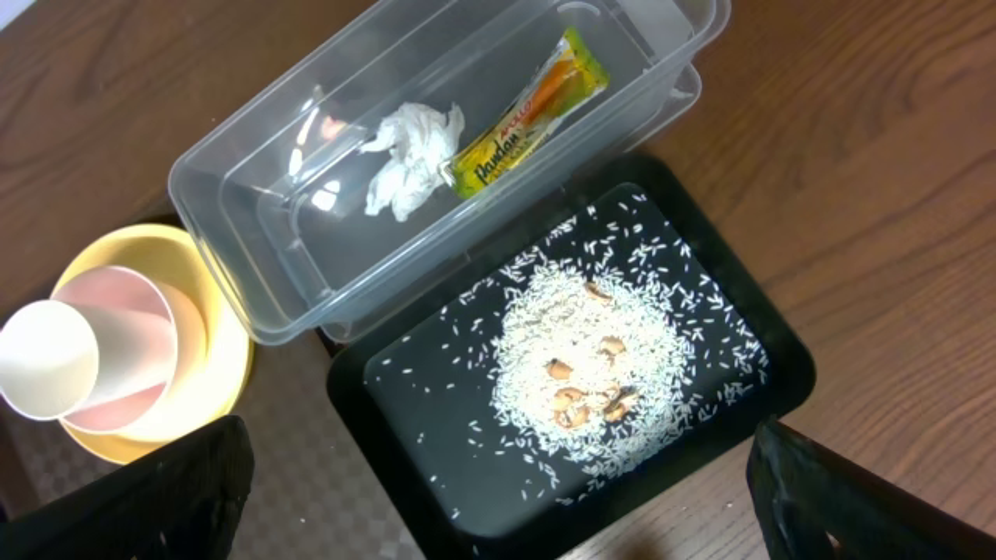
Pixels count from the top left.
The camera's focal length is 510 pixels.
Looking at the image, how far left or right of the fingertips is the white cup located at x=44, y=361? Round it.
30 centimetres left

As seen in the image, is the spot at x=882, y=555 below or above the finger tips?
Below

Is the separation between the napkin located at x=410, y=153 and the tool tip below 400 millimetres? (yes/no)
Yes

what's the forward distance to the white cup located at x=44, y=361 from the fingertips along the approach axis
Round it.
21 centimetres

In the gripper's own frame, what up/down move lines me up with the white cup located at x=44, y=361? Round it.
12 centimetres down

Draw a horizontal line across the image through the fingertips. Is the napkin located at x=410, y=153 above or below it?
Above

